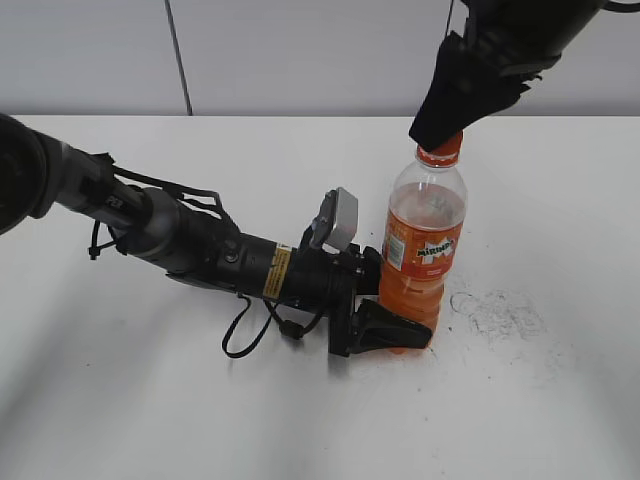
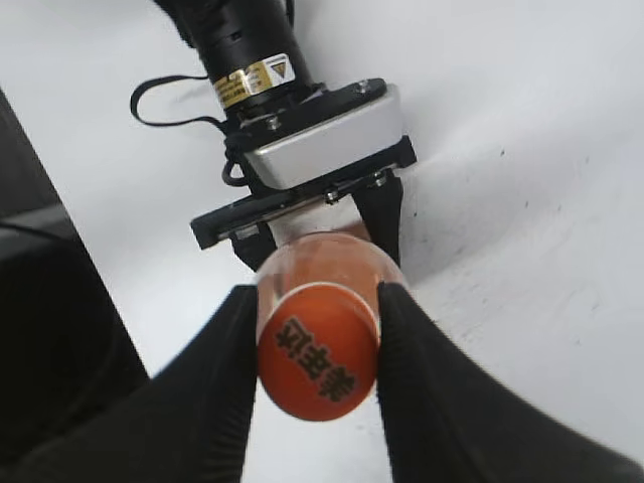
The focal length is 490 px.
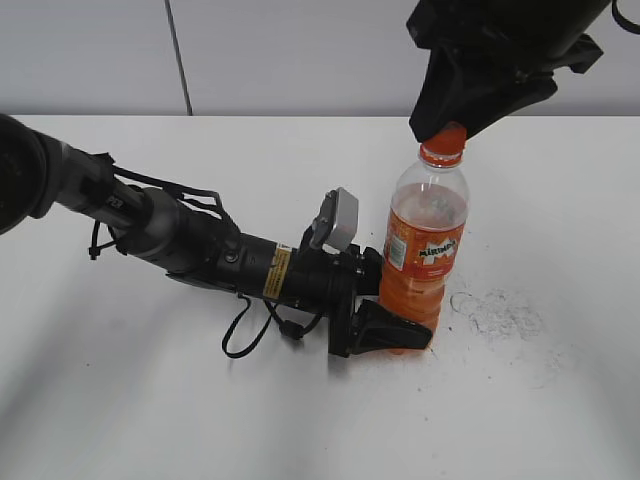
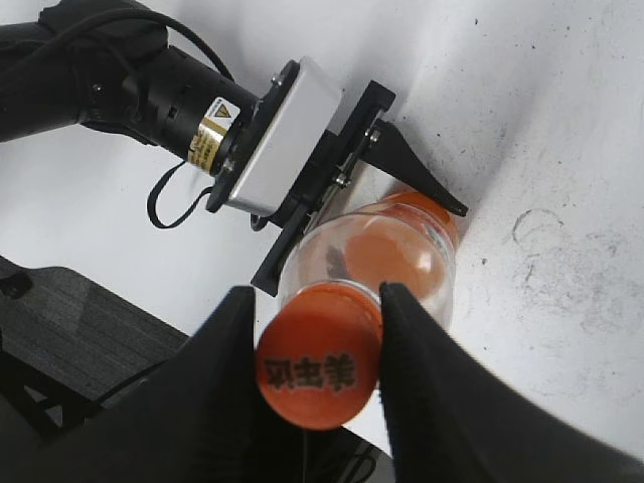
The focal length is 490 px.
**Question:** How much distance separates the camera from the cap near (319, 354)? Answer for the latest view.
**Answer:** ~4.3 in.

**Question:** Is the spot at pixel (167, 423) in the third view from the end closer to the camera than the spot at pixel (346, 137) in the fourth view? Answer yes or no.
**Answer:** Yes.

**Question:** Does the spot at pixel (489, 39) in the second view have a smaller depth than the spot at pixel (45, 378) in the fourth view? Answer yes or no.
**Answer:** Yes.

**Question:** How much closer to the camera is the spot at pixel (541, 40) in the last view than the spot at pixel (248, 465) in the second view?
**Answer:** 2.4 in.

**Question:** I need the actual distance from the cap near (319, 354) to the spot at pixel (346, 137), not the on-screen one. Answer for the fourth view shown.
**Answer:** ~7.3 in.

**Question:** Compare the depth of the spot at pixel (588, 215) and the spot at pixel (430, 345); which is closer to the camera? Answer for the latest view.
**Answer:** The spot at pixel (430, 345).

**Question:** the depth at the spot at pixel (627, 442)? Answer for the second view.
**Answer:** ~13.0 in.

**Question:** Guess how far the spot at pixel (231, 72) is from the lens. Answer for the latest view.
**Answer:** ~14.2 in.

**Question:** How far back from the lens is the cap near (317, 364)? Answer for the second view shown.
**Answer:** ~4.2 in.

